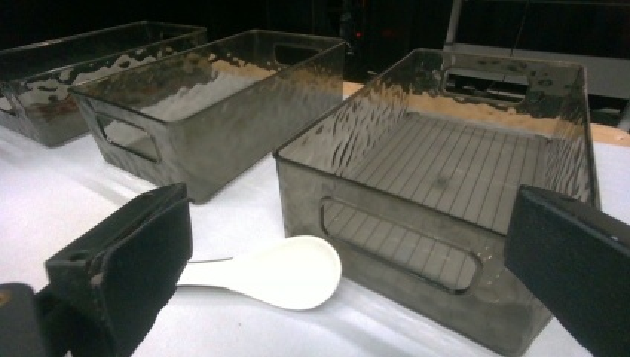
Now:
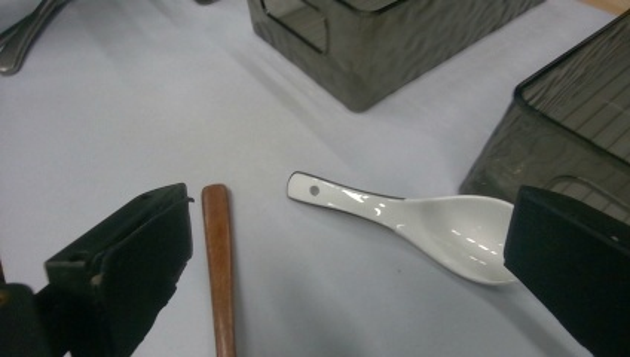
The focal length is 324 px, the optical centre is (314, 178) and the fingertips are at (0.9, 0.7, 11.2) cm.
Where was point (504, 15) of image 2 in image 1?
[310, 114]
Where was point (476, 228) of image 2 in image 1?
[297, 265]
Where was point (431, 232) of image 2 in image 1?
[261, 280]
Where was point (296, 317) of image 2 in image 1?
out of view
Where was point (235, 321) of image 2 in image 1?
out of view
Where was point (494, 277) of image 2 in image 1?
[318, 300]
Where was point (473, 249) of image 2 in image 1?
[297, 283]
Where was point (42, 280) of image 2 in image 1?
out of view
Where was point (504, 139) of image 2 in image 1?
[283, 185]
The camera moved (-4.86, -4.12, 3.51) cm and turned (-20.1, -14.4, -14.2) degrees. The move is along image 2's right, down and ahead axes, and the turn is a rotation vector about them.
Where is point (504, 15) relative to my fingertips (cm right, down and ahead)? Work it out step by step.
Same point in image 1: (310, 114)
Lens distortion: small
Without the rotation = (310, 114) rotated by (20.1, 14.4, 14.2) degrees = (434, -11)
Disparity in x = 434 − 504 = -70 px
Pixels from centre = 434 − 314 = 120 px
Depth = (focal length × move right − pixels from centre × move ahead) ÷ disparity = (324 × (-4.86) − 120 × 3.51) ÷ (-70) = (-1574.64 − 421.2) ÷ (-70) = -1995.84 ÷ (-70) = 28.5 cm
Right of the camera ≈ 16.9 cm
Down from the camera ≈ -14.5 cm
Offset = (right, down, depth) − fingertips = (16.9, -14.5, 28.5) − (0.9, 0.7, 11.2) = (16.0, -15.2, 17.3) cm
Would closing now pinch that exact spot? no
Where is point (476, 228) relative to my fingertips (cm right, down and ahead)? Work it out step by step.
Same point in image 1: (297, 265)
Lens distortion: small
Without the rotation = (297, 265) rotated by (20.1, 14.4, 14.2) degrees = (372, 154)
Disparity in x = 372 − 476 = -104 px
Pixels from centre = 372 − 314 = 58 px
Depth = (focal length × move right − pixels from centre × move ahead) ÷ disparity = (324 × (-4.86) − 58 × 3.51) ÷ (-104) = (-1574.64 − 203.58) ÷ (-104) = -1778.22 ÷ (-104) = 17.1 cm
Right of the camera = (x − centre x) × depth ÷ focal length = (476 − 314) × 17.1 ÷ 324 = 8.6 cm
Down from the camera = (y − centre y) × depth ÷ focal length = (228 − 178) × 17.1 ÷ 324 = 2.6 cm
Offset = (right, down, depth) − fingertips = (8.6, 2.6, 17.1) − (0.9, 0.7, 11.2) = (7.7, 1.9, 5.9) cm
Would closing now pinch that exact spot? no
